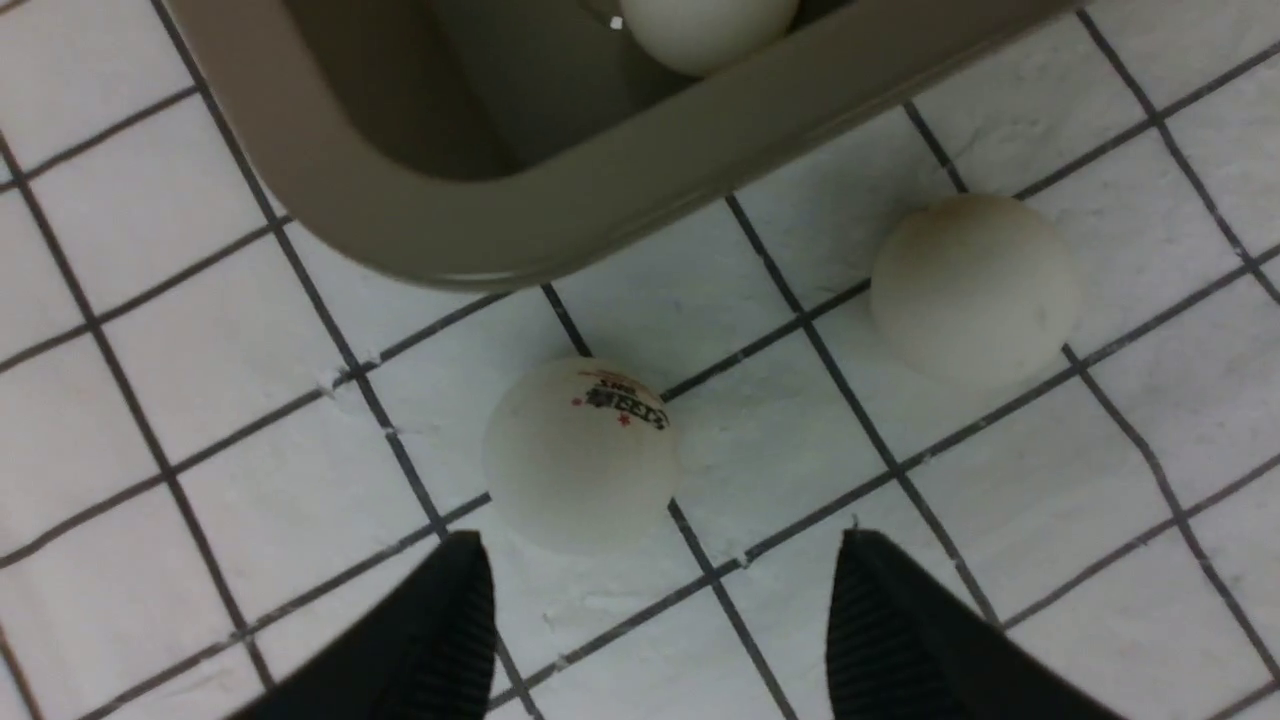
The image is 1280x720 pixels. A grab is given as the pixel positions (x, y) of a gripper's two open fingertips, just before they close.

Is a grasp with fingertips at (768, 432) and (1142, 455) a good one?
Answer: No

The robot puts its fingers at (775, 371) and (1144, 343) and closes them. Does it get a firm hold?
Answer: Yes

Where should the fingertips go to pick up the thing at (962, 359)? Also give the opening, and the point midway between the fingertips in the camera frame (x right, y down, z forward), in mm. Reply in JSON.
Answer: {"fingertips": [[866, 191], [1041, 425]], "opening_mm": 62, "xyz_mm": [66, -14, 194]}

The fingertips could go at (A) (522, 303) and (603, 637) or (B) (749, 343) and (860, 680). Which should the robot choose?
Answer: A

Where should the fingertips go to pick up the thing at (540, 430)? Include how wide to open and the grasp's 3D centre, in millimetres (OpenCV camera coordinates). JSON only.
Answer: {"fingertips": [[508, 580], [663, 340]], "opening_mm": 60, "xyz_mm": [-12, 18, 190]}

